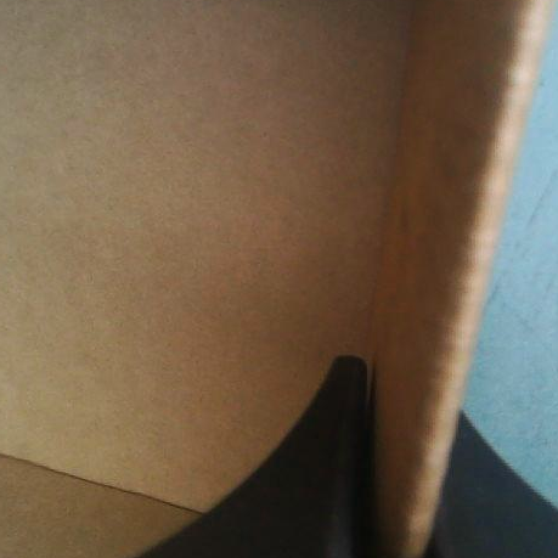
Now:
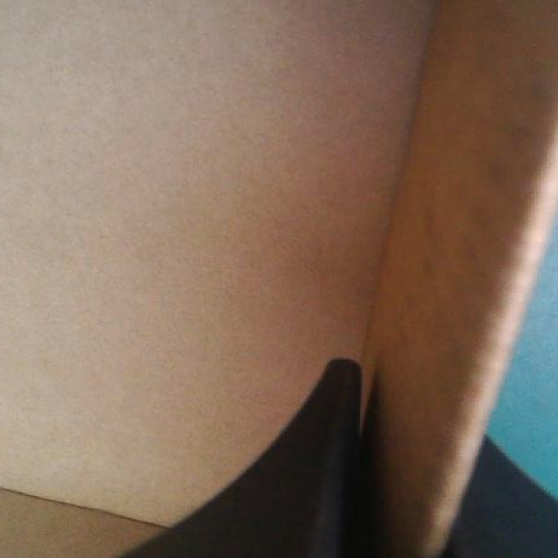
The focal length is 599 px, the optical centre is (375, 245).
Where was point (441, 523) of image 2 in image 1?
on the gripper
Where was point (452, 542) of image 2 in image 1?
on the gripper
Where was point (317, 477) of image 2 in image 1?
on the gripper
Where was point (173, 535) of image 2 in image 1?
on the gripper
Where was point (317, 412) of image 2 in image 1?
on the gripper
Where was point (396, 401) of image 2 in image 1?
on the gripper
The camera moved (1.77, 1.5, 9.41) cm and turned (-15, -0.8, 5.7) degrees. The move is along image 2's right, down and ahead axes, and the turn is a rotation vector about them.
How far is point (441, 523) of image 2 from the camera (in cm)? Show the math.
Match in image 1: it moves with the camera, so can't triangulate
Depth ≈ 6.8 cm
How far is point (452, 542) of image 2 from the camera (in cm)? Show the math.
Match in image 1: it moves with the camera, so can't triangulate
Depth ≈ 6.4 cm
